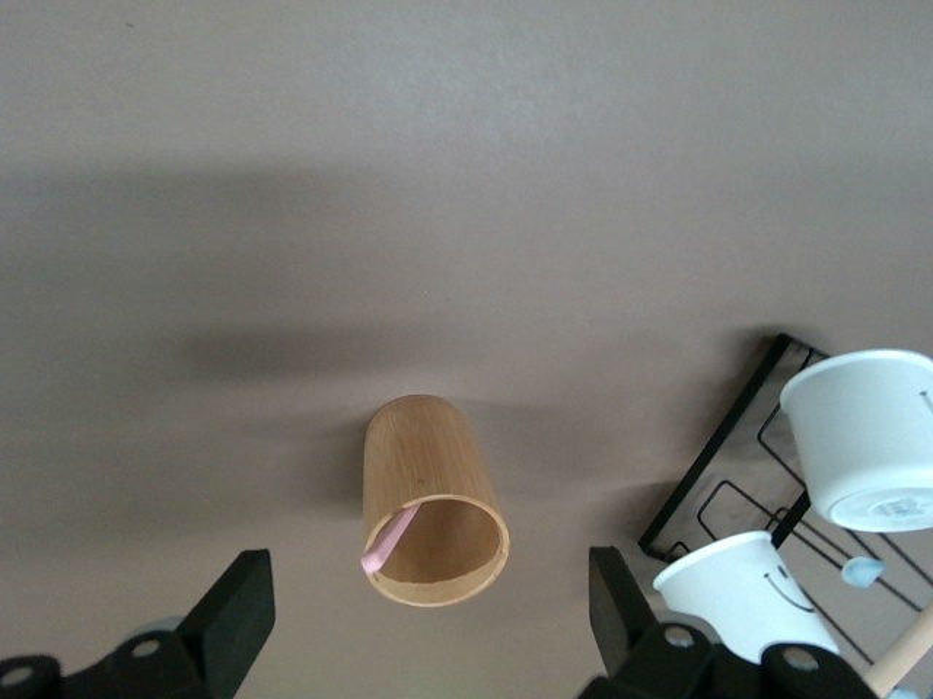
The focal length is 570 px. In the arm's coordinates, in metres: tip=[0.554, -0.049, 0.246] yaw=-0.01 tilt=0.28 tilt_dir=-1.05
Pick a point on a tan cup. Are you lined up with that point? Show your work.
Tan cup: at (423, 459)
Where the gripper would land: (398, 314)
Gap right in the picture ≈ 0.008 m
Gap up in the picture ≈ -0.063 m
Picture right, in the arm's axes = (cos(yaw), sin(yaw)) = (cos(-0.01), sin(-0.01)) = (1.000, -0.010)
Picture up, in the arm's axes = (-sin(yaw), cos(yaw)) = (0.010, 1.000)
Move = gap right × picture right + gap up × picture up = 0.008 × (1.000, -0.010) + (-0.063) × (0.010, 1.000) = (0.007, -0.063) m
Target = tip + move = (0.554, -0.049) + (0.007, -0.063) = (0.561, -0.112) m
Distance to move = √(0.007² + (-0.063)²) = 0.063 m
Lined up (within 0.02 m)? 0.063 ≥ 0.02, so no
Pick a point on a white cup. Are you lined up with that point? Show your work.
White cup: at (860, 408)
Where the gripper would land: (398, 314)
Gap right in the picture ≈ 0.272 m
Gap up in the picture ≈ -0.041 m
Picture right, in the arm's axes = (cos(yaw), sin(yaw)) = (cos(-0.01), sin(-0.01)) = (1.000, -0.010)
Picture up, in the arm's axes = (-sin(yaw), cos(yaw)) = (0.010, 1.000)
Move = gap right × picture right + gap up × picture up = 0.272 × (1.000, -0.010) + (-0.041) × (0.010, 1.000) = (0.272, -0.044) m
Target = tip + move = (0.554, -0.049) + (0.272, -0.044) = (0.826, -0.093) m
Distance to move = √(0.272² + (-0.044)²) = 0.276 m
Lined up (within 0.02 m)? 0.276 ≥ 0.02, so no
